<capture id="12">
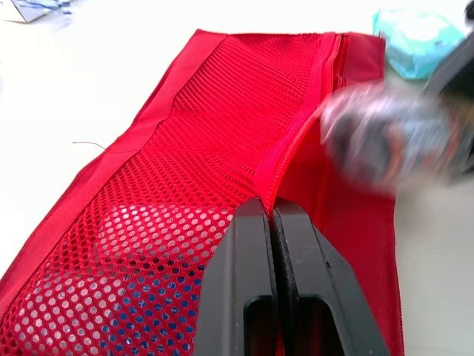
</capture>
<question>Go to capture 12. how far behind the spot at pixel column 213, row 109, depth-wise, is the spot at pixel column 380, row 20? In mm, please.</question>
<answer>Roughly 52mm.</answer>
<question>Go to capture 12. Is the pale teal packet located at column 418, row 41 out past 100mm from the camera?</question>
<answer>Yes</answer>
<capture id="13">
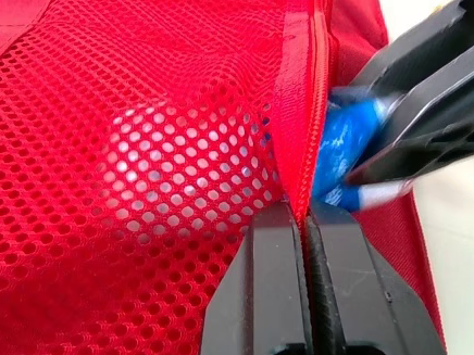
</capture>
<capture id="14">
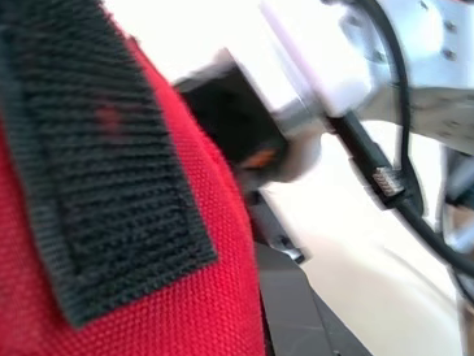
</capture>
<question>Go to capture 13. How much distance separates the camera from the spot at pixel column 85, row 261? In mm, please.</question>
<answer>I'd estimate 99mm.</answer>
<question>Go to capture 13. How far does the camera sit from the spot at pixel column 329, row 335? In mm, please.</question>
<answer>Around 60mm.</answer>
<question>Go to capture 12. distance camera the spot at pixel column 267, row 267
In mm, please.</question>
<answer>It's 62mm away.</answer>
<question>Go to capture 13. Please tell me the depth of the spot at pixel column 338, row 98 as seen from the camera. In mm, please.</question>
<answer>It's roughly 119mm from the lens.</answer>
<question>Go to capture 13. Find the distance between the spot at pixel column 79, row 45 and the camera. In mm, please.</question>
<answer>I'd estimate 143mm.</answer>
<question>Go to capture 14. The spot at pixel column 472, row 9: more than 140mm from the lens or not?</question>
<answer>Yes</answer>
